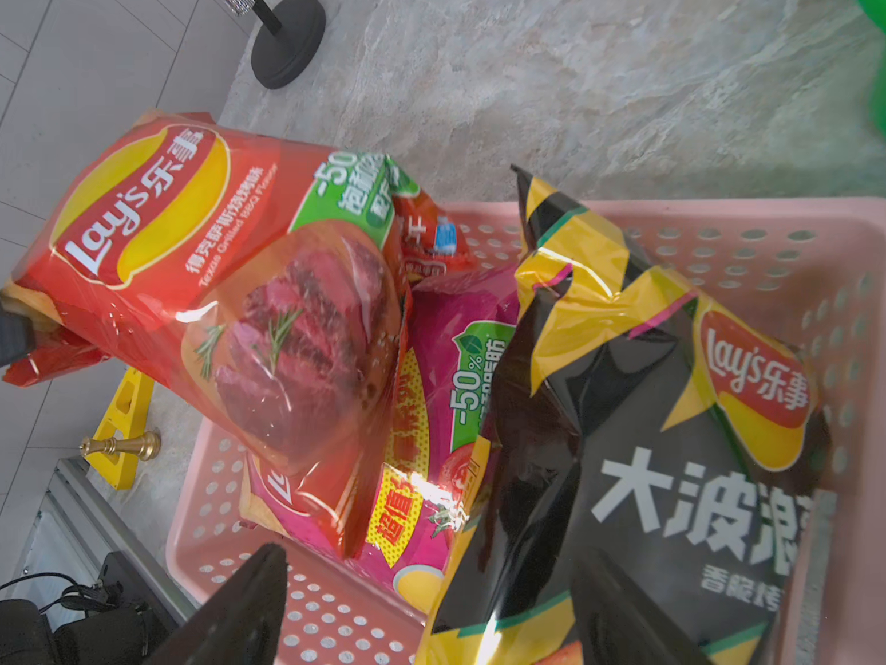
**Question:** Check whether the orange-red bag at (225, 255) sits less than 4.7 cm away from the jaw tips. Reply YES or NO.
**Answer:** NO

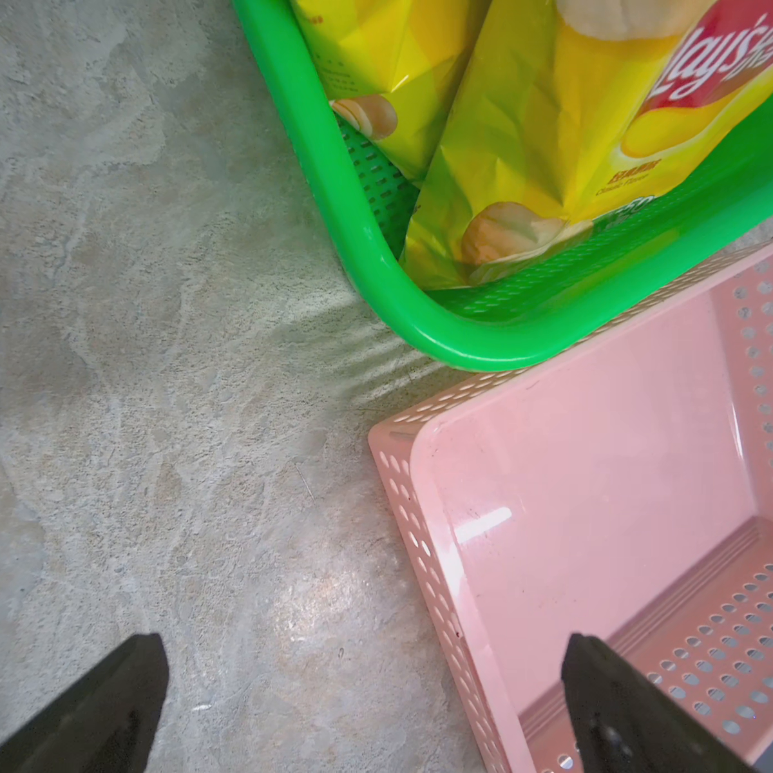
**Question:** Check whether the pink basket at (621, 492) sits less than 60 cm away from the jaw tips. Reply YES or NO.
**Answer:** YES

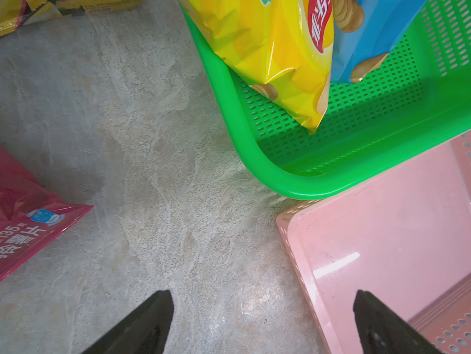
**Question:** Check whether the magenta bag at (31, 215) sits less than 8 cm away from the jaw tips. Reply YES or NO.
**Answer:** NO

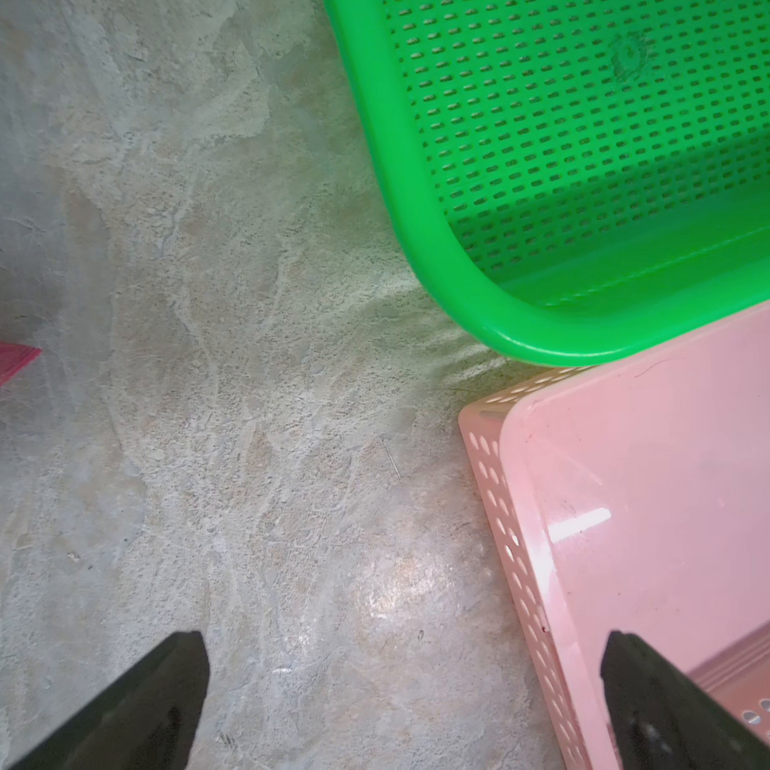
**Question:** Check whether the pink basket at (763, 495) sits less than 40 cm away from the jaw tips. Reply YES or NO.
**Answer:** YES

